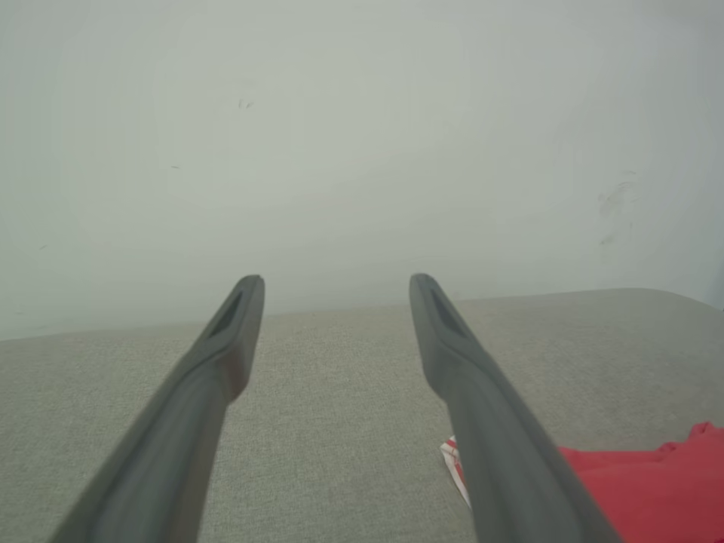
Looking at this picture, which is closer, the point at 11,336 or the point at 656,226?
the point at 11,336

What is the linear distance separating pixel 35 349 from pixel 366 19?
601 mm

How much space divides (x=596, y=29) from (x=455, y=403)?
79.4 cm

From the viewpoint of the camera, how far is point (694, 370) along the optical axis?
0.393m

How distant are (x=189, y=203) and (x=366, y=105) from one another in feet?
1.042

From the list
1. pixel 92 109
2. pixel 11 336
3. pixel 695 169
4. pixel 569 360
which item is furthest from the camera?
pixel 695 169

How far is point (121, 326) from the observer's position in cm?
61.8

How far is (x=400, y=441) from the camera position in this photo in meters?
0.289

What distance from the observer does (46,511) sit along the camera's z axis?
8.69 inches

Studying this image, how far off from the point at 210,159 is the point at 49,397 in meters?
0.371

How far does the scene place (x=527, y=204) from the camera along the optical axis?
2.363ft

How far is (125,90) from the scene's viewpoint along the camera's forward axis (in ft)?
1.587

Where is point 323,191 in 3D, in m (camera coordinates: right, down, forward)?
(-0.064, -0.134, 0.609)

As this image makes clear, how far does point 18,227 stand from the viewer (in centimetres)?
52.1

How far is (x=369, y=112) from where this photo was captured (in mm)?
577

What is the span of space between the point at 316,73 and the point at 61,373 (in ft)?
1.617

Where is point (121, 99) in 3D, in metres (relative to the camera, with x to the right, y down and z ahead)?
(-0.335, -0.240, 0.488)

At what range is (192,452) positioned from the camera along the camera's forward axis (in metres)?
0.061

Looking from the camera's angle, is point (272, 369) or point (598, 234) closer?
point (272, 369)

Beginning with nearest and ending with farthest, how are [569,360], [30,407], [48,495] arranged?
[48,495]
[30,407]
[569,360]

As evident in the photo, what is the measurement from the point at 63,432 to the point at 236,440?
0.137 m

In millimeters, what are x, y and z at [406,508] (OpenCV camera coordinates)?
(29, 153, 241)
